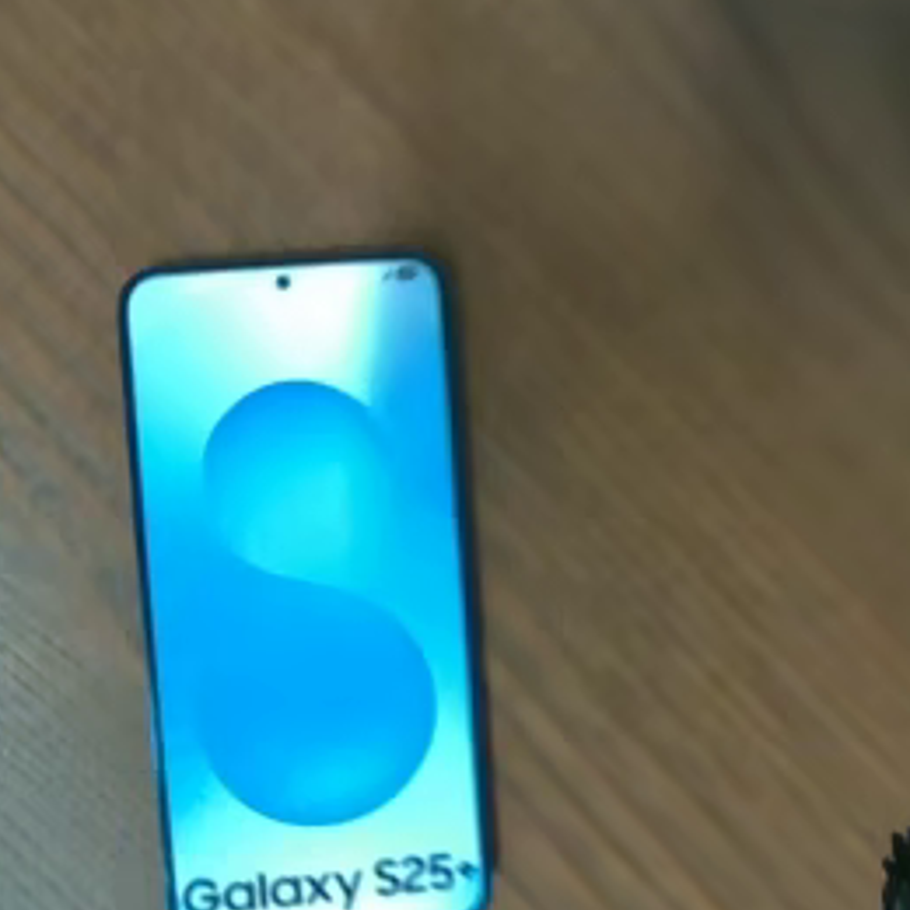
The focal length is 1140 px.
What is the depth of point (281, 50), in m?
0.267
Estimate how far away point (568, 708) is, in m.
0.279
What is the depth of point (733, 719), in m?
0.284
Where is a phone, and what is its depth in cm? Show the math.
Position in the image: (288, 351)
Edges: (143, 611), (474, 585)
Span in pixels = sqrt((474 - 143)^2 + (611 - 585)^2) = 332 px
Actual span ≈ 7.7 cm
Distance from the camera = focal length * actual span / span in pixels = 1140 * 7.7 / 332 = 26.4 cm
